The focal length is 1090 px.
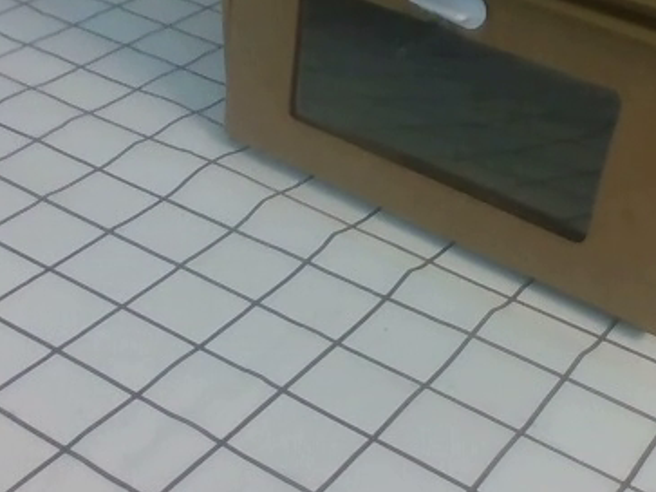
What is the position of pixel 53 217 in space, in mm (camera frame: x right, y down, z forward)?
(-143, -14, 585)

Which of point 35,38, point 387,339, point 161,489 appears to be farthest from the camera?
point 35,38

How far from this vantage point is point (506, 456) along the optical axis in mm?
441

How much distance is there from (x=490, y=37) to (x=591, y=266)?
11.5 centimetres

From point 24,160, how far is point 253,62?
0.143m

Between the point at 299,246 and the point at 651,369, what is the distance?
0.187m

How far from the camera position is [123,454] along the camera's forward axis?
44.3 cm

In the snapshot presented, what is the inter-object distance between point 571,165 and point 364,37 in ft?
0.406

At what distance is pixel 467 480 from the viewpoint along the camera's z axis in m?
0.430

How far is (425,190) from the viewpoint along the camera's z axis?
0.556m

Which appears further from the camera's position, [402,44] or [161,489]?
[402,44]

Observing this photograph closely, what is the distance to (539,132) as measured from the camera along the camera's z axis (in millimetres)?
495

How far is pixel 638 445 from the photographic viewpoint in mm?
446

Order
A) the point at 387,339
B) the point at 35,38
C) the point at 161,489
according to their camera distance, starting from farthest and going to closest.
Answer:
1. the point at 35,38
2. the point at 387,339
3. the point at 161,489

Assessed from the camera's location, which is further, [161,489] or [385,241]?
[385,241]

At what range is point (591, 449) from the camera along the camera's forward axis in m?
0.444

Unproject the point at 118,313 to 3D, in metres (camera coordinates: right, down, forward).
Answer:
(-0.098, 0.032, 0.518)

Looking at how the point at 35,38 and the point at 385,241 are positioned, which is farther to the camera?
the point at 35,38

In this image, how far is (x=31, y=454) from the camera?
1.456 ft

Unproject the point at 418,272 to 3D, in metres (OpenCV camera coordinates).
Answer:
(0.045, 0.013, 0.545)

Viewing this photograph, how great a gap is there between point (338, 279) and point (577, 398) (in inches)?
5.35

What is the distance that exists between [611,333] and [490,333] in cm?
5.7

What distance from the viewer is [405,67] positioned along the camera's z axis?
0.532 meters
